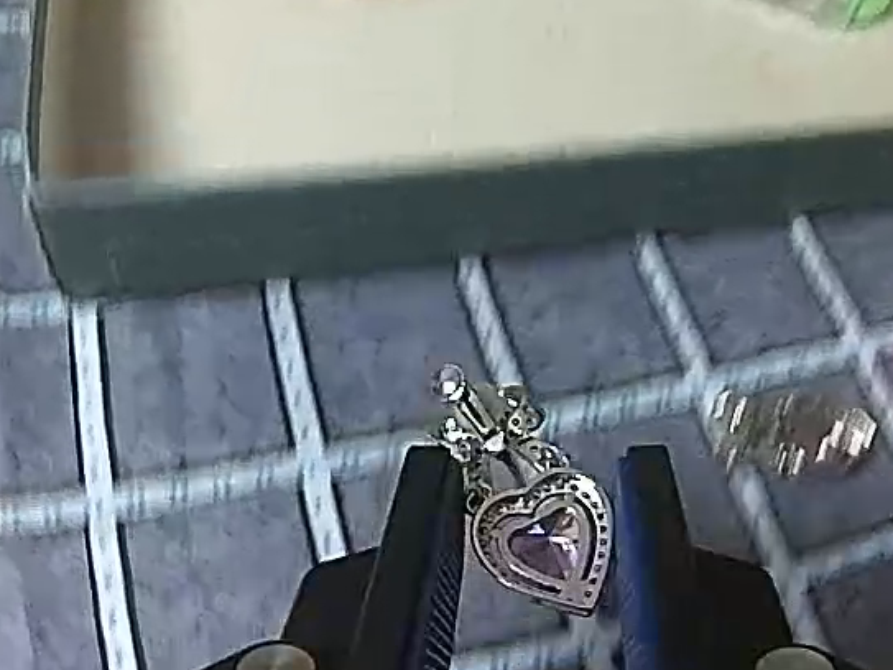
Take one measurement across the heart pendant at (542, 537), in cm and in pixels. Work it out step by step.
Actual span ≈ 1.7 cm
Edge pixels: (523, 594), (565, 469)
Span in pixels = √((565 - 523)² + (594 - 469)²) = 132 px
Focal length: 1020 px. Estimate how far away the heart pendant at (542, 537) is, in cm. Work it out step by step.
Depth = focal length × actual span / span in pixels = 1020 × 1.7 / 132 = 13.1 cm
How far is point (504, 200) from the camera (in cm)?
19.0
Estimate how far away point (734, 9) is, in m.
0.27
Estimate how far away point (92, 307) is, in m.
0.18
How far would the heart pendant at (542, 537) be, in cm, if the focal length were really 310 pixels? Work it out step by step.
Depth = focal length × actual span / span in pixels = 310 × 1.7 / 132 = 4.0 cm
